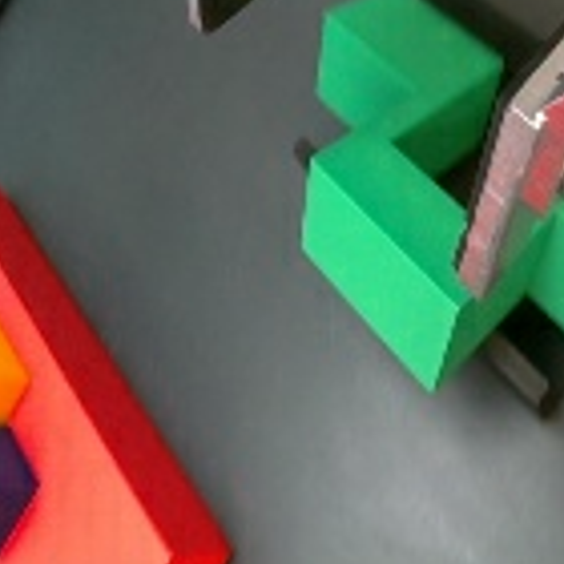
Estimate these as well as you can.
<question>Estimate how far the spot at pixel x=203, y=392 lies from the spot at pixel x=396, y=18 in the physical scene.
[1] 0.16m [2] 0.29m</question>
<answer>[1]</answer>
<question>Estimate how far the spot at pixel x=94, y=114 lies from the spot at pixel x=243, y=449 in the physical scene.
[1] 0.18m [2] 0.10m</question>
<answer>[1]</answer>
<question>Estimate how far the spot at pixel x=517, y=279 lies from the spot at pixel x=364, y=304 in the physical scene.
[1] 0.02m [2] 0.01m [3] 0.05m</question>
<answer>[3]</answer>
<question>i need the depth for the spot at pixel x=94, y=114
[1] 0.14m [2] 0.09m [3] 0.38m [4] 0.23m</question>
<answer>[3]</answer>
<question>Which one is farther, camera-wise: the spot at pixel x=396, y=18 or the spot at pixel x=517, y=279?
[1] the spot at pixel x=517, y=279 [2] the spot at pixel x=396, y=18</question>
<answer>[2]</answer>
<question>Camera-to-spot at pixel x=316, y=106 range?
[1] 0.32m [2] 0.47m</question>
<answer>[1]</answer>
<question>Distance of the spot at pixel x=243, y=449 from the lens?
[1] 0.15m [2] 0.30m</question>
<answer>[2]</answer>
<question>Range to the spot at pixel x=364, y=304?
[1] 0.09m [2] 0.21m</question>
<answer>[2]</answer>
